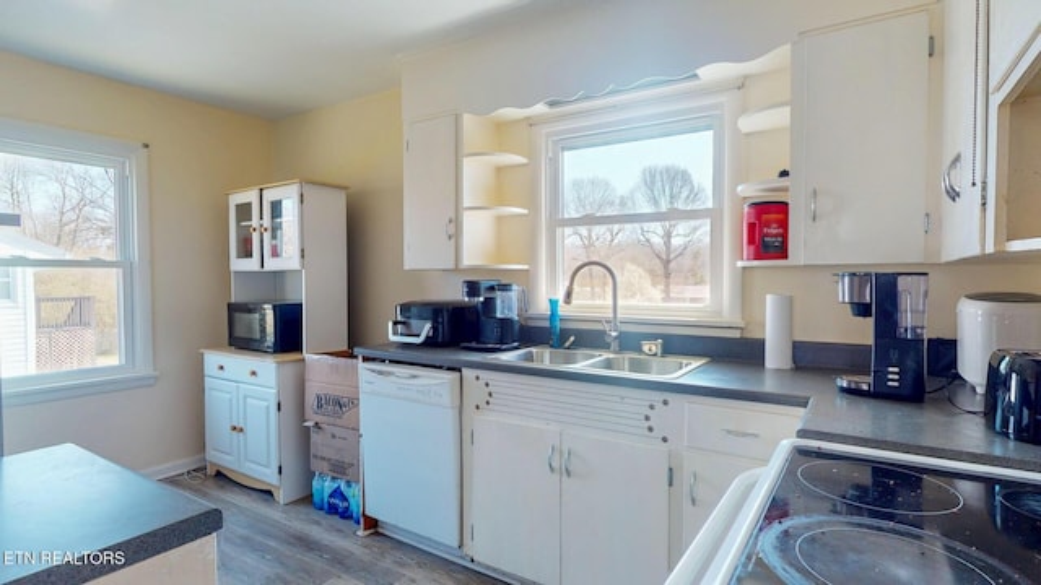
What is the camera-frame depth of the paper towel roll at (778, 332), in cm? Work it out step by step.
Edges: (777, 293), (778, 369)
Real span across the view ≈ 28.8 cm
Span in pixels = √((778 − 777)² + (369 − 293)²) = 76 px
Focal length ≈ 530 px
Depth = focal length × real span ÷ span in pixels = 530 × 28.8 ÷ 76 = 200.8 cm
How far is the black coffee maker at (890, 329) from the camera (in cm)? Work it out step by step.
Edges: (883, 272), (884, 398)
Real span across the view ≈ 36.6 cm
Span in pixels = √((884 − 883)² + (398 − 272)²) = 126 px
Depth = focal length × real span ÷ span in pixels = 530 × 36.6 ÷ 126 = 154.0 cm
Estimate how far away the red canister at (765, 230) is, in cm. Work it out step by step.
Edges: (765, 201), (765, 260)
Real span across the view ≈ 22.4 cm
Span in pixels = 260 − 201 = 59 px
Depth = focal length × real span ÷ span in pixels = 530 × 22.4 ÷ 59 = 201.2 cm
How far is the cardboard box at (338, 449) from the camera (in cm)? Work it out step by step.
Edges: (334, 426), (334, 477)
Real span across the view ≈ 27.0 cm
Span in pixels = 477 − 426 = 51 px
Depth = focal length × real span ÷ span in pixels = 530 × 27.0 ÷ 51 = 280.6 cm
